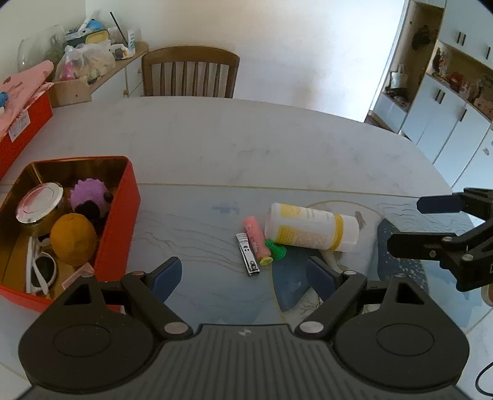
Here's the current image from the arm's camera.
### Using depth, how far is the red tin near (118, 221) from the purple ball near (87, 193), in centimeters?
5.9 centimeters

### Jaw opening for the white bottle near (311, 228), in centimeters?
4.4 centimeters

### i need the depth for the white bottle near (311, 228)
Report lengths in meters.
0.238 meters

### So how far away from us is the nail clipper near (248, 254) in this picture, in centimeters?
24.7 centimeters

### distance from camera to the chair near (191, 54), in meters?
0.867 meters

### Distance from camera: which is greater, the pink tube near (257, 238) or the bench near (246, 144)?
the bench

